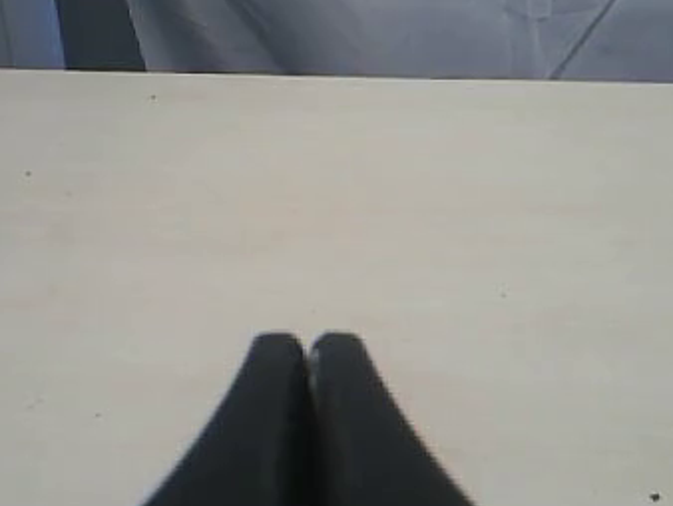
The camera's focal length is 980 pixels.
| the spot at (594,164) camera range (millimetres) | 588 |
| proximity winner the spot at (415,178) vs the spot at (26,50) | spot at (415,178) |
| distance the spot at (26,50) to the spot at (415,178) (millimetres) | 574 |
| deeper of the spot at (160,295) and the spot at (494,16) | spot at (494,16) |
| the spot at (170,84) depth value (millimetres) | 689 |
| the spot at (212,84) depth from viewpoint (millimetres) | 689 |
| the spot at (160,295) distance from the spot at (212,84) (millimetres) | 256 |
